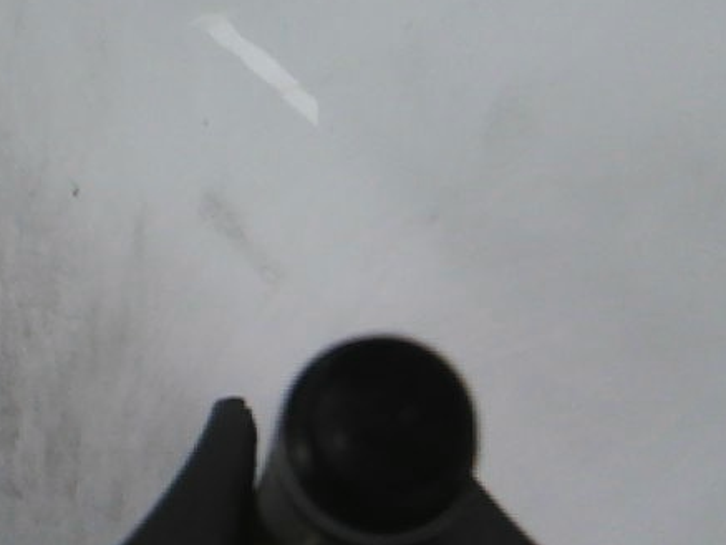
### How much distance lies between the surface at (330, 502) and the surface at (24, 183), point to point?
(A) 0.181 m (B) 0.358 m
A

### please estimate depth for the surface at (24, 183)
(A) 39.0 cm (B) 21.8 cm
B

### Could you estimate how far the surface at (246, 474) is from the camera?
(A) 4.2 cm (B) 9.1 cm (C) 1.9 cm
B

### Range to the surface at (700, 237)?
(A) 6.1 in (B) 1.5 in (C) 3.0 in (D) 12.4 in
A

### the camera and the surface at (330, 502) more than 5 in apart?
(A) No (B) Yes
A

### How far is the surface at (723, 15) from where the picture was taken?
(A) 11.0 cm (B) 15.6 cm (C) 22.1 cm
B

